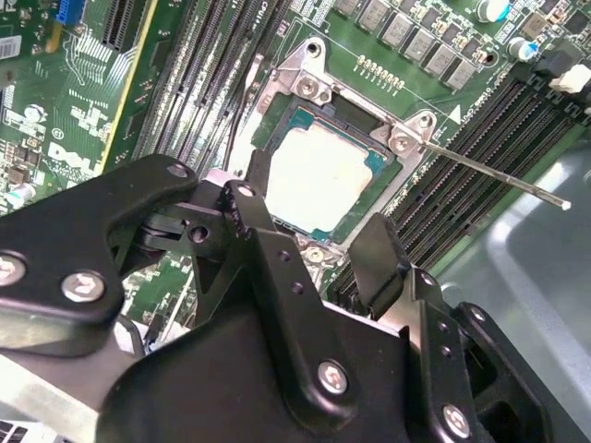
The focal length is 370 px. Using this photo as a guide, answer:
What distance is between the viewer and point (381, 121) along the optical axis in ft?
0.496

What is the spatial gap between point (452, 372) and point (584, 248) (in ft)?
0.341

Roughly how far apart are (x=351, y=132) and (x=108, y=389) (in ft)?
0.428

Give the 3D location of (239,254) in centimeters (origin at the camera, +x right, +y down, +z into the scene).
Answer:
(-1.4, 0.9, 9.3)

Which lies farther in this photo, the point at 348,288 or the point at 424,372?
the point at 348,288

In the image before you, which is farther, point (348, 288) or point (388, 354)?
point (348, 288)

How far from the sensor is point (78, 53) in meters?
0.147

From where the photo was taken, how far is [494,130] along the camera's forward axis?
15.8 centimetres

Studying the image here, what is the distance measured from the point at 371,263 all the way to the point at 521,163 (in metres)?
0.088

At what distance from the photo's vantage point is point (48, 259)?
6.1 centimetres

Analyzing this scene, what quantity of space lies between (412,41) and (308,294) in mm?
109

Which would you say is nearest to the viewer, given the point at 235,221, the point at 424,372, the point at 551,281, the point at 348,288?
the point at 424,372

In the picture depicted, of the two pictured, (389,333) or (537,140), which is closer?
(389,333)

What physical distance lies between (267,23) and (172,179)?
0.080 m

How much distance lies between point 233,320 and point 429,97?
0.418 feet

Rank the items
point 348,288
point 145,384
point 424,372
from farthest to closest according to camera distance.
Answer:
point 348,288, point 424,372, point 145,384

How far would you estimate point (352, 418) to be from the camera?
0.060 metres

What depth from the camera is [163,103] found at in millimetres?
154

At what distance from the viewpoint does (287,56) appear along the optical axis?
0.145 meters

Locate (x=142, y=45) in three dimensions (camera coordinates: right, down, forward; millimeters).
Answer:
(-48, -55, 115)

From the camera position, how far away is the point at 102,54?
0.483 ft

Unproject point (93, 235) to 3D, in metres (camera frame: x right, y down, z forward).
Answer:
(-0.039, 0.003, 0.070)

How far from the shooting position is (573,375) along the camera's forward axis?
0.123 m
